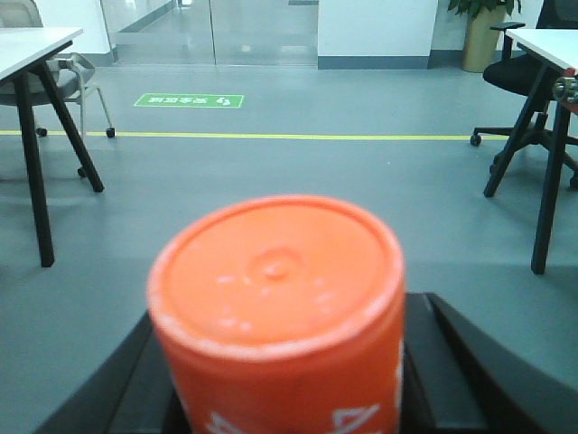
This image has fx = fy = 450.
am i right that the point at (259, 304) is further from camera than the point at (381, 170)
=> no
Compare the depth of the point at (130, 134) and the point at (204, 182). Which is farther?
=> the point at (130, 134)
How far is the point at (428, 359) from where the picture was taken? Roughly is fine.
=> 10 centimeters
